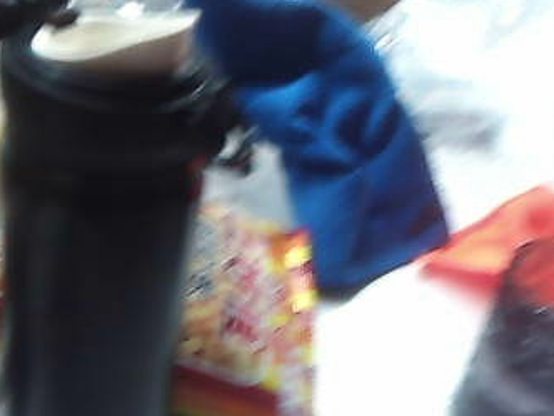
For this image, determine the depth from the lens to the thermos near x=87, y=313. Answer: 9 inches.
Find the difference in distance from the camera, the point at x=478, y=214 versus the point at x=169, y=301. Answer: 13 inches.
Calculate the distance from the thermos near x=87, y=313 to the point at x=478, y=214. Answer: 15 inches.
